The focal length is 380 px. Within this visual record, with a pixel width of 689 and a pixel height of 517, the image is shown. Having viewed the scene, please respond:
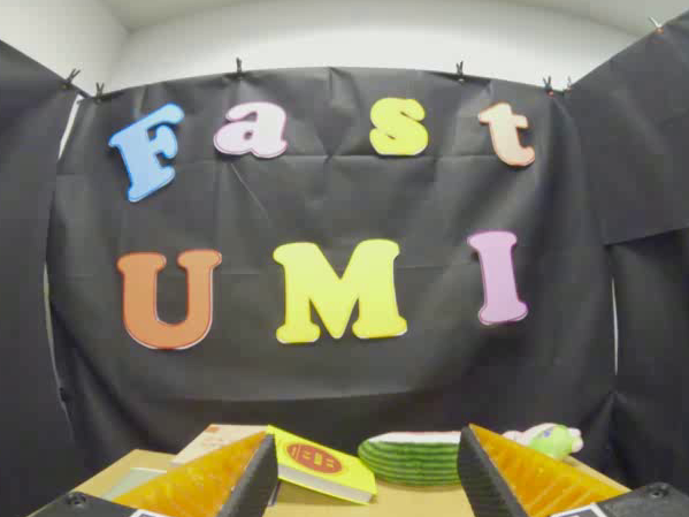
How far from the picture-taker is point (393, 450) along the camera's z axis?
69.0 cm

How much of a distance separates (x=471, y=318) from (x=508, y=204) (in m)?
0.440

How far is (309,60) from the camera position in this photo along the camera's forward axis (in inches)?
52.47

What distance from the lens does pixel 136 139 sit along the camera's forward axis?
45.90 inches

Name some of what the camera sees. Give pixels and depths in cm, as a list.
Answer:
- small green plush toy (553, 439): 61.9 cm
- yellow book (322, 466): 66.9 cm

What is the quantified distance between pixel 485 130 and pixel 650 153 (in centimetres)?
57.9

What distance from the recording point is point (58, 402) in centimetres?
81.9

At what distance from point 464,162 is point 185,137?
94.4 cm

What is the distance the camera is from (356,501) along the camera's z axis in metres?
0.600

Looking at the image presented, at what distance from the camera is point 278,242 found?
108.2 cm

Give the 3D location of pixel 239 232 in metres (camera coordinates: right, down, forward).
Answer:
(-0.309, -0.093, 1.084)

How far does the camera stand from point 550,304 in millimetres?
1045

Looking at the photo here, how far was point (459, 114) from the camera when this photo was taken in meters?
1.210

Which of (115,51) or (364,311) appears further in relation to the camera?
(115,51)

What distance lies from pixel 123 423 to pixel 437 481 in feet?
2.985

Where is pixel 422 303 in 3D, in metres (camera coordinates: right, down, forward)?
(0.222, 0.145, 1.048)

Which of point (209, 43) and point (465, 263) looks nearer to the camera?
point (465, 263)

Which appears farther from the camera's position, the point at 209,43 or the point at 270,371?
the point at 209,43
